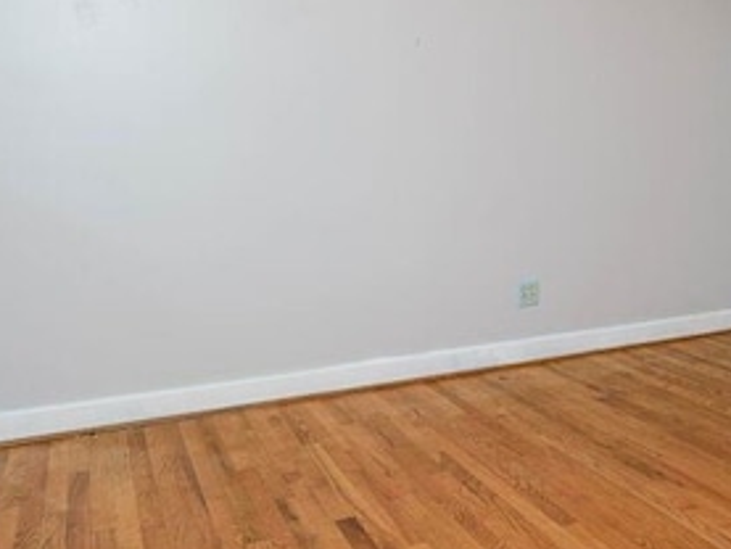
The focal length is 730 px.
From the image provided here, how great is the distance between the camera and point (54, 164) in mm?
2712

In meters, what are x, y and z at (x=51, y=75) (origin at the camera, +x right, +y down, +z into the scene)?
(-1.06, -0.70, 2.68)

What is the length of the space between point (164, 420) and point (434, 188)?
140 centimetres

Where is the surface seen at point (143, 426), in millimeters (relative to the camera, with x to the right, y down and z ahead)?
(-768, 533, 2854)

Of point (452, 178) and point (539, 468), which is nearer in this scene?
point (539, 468)

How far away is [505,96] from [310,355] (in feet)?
4.73

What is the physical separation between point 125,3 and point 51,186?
0.70m

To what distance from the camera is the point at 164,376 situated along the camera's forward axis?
2.92 m

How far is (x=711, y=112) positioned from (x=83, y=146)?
303cm

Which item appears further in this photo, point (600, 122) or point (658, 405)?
point (600, 122)

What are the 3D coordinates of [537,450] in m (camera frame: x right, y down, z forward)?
(0.59, 0.58, 2.43)

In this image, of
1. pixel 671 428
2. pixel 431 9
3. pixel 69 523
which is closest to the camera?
pixel 69 523

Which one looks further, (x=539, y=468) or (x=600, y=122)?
(x=600, y=122)

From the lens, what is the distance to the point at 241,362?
300 cm

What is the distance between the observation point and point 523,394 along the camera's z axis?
9.80 ft

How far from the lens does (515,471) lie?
7.48ft

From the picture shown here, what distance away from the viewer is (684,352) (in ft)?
11.3

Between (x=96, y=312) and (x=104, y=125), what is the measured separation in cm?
67

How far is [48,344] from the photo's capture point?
9.13ft

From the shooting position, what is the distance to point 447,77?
10.4ft

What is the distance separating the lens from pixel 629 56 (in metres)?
3.47

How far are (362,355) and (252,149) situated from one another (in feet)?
3.17

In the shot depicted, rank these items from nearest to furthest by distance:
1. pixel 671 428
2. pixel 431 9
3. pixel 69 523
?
1. pixel 69 523
2. pixel 671 428
3. pixel 431 9
